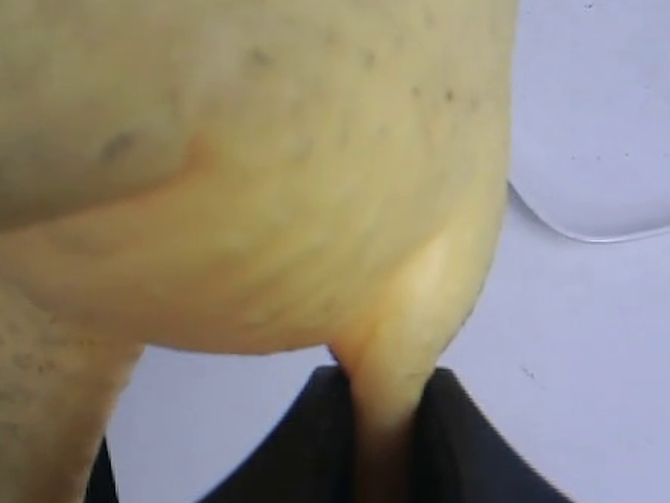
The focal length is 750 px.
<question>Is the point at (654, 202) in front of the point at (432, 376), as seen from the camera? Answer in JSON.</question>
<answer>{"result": false}</answer>
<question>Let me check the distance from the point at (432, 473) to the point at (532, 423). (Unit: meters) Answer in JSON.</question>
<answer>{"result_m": 0.276}</answer>
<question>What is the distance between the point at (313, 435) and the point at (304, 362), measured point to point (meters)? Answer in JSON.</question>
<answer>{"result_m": 0.287}</answer>
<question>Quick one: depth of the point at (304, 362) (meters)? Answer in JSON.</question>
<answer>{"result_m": 0.377}</answer>
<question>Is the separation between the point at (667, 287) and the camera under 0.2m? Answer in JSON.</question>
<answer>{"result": false}</answer>
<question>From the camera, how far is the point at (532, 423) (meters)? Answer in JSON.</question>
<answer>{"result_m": 0.350}</answer>
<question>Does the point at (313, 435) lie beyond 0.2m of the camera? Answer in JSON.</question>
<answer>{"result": false}</answer>
